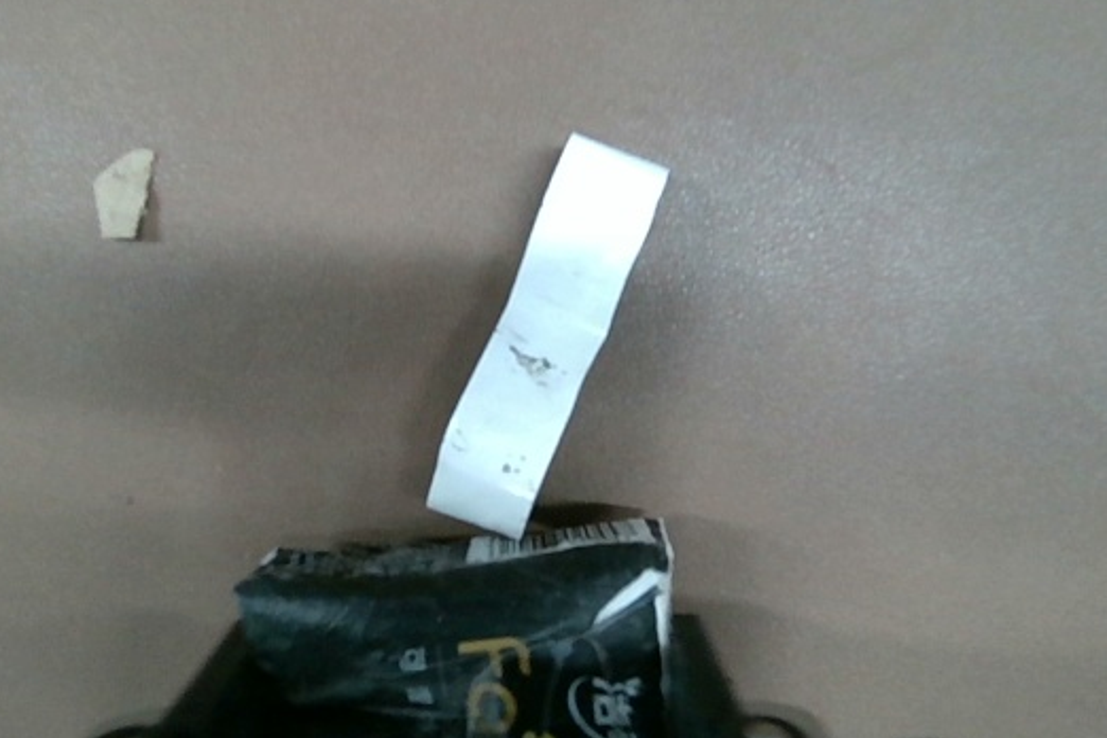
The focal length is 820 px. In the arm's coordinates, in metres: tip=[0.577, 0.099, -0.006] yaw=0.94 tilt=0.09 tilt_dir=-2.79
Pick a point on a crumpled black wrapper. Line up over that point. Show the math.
Crumpled black wrapper: at (478, 683)
Going straight down, the gripper lands at: (468, 645)
Error right in the picture ≈ 0.006 m
Error up in the picture ≈ 0.007 m (as if seen from straight overhead; perspective puts the point's pixel below the landing spot)
Picture right, in the arm's axes = (cos(yaw), sin(yaw)) = (cos(0.94), sin(0.94)) = (0.590, 0.808)
Picture up, in the arm's axes = (-sin(yaw), cos(yaw)) = (-0.808, 0.590)
Move = error right × picture right + error up × picture up = 0.006 × (0.590, 0.808) + 0.007 × (-0.808, 0.590) = (-0.002, 0.009) m
Goal = tip + move = (0.577, 0.099) + (-0.002, 0.009) = (0.575, 0.108) m
Distance to move = √((-0.002)² + 0.009²) = 0.009 m
Lined up to begin with (within 0.02 m)? 0.009 < 0.02, so yes
